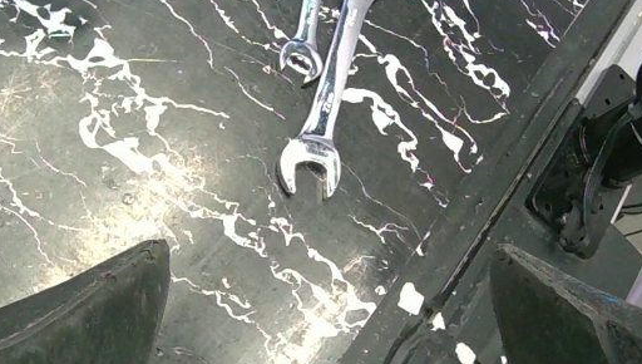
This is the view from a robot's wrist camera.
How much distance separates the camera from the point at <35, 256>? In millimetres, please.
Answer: 299
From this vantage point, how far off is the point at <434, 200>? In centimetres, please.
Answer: 40.0
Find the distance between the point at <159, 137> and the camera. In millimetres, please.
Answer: 344
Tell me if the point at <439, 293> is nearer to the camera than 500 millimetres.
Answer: Yes.
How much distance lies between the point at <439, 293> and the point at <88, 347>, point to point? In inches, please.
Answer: 12.3
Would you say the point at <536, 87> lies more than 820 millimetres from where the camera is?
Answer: No.
